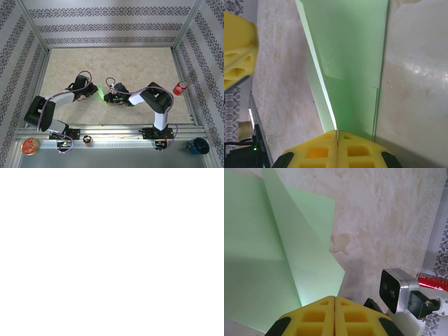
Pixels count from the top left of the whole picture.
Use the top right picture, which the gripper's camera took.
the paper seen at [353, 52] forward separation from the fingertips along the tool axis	0.016m
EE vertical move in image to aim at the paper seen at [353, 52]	up
